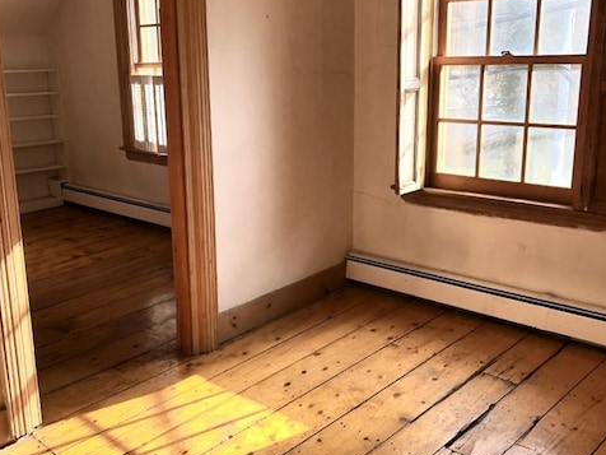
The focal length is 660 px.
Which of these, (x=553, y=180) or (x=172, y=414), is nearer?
(x=172, y=414)

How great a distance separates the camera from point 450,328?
3.71 meters

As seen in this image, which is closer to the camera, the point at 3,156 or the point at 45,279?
the point at 3,156

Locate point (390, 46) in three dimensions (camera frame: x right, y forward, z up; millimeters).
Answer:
(507, 3871, 1055)

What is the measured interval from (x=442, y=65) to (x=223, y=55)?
129 cm

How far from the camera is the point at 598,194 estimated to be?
322 centimetres

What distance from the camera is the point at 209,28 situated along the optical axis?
10.3 feet

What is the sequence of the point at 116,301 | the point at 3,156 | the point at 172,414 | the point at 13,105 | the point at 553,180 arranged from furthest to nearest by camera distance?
the point at 13,105
the point at 116,301
the point at 553,180
the point at 172,414
the point at 3,156

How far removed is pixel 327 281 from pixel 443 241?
2.53 ft

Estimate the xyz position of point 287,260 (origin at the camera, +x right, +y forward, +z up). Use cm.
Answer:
(-10, 388, -19)

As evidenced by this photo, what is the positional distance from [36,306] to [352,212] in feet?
6.86

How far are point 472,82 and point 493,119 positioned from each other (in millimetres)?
238

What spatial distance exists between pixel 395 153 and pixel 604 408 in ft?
5.87

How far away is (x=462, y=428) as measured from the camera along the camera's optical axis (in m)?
2.75

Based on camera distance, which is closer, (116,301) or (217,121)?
(217,121)

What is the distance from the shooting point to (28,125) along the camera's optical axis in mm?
6418

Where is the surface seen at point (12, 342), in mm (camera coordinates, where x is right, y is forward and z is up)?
(-1148, 2549, -452)

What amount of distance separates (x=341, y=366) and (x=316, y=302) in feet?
2.76

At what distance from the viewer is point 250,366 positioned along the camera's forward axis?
329cm

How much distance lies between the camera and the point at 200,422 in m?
2.80

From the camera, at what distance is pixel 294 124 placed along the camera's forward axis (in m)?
3.73

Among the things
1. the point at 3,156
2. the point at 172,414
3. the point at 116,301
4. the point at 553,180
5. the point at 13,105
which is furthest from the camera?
the point at 13,105

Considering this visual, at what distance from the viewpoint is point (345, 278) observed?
14.3ft
